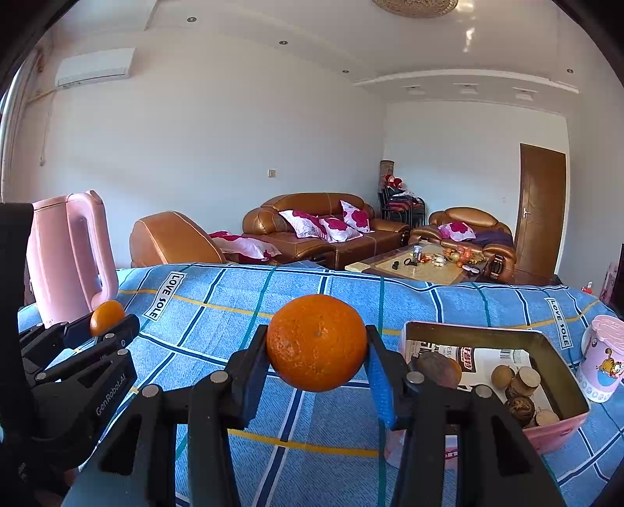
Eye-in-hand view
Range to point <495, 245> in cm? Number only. 239
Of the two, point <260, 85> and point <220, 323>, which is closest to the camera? point <220, 323>
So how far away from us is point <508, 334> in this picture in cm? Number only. 21
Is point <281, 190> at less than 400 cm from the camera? Yep.
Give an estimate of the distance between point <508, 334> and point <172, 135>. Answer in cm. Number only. 247
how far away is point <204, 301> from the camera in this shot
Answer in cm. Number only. 31
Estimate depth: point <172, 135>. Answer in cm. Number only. 166
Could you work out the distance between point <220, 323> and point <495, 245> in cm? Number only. 322
